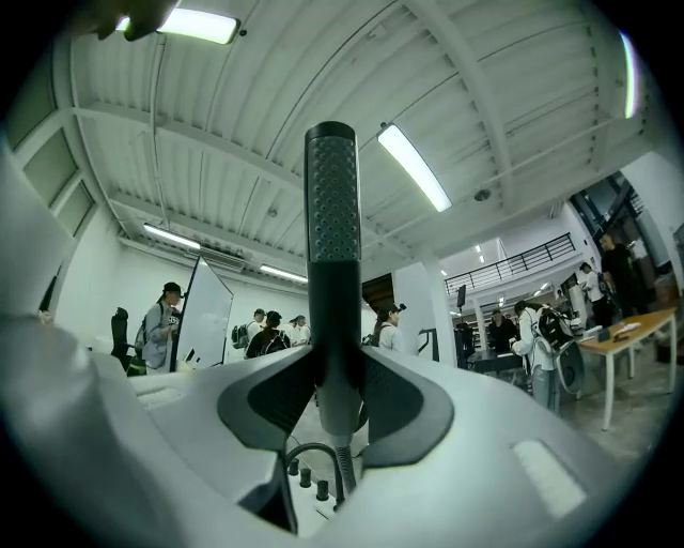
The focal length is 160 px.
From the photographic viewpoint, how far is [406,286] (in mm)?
3193

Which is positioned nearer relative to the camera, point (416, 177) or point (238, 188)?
point (416, 177)

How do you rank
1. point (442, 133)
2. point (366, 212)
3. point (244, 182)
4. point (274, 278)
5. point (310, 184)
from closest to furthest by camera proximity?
point (310, 184)
point (442, 133)
point (244, 182)
point (366, 212)
point (274, 278)

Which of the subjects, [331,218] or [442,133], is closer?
[331,218]

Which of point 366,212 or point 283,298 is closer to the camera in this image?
point 366,212

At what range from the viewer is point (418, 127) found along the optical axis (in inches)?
42.97

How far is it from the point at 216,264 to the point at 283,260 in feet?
5.30

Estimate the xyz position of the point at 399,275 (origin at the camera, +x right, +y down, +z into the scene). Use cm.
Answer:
(122.6, 11.8, 328.0)

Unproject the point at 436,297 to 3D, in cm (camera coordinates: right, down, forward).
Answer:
(153.3, 43.3, 235.0)

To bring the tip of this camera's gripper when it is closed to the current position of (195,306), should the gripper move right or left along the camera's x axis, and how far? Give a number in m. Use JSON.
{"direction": "left", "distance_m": 1.025}

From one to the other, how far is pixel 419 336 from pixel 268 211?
3389mm

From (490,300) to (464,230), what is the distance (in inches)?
227.14

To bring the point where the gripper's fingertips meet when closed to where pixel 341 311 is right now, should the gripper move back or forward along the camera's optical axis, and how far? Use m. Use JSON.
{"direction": "back", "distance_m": 0.019}

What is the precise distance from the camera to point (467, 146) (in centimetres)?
113.9

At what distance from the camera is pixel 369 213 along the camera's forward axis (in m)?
2.18

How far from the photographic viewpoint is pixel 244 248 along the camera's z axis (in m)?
2.66

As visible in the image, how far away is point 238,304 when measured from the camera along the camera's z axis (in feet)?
11.23

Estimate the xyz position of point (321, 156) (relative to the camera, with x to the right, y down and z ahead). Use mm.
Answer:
(-10, -60, 75)

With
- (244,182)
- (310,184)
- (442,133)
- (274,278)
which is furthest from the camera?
(274,278)

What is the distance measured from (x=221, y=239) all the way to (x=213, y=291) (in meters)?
1.60

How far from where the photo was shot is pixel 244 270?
11.806 feet

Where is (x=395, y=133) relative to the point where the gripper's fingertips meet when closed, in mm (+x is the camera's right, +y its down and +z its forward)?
(413, -1060, 840)

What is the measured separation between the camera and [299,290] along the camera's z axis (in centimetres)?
435.4

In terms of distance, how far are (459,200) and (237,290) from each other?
4633 mm

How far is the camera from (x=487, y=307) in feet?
18.02

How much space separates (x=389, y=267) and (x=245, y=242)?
281.1 cm

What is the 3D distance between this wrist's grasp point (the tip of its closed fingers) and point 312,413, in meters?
3.02
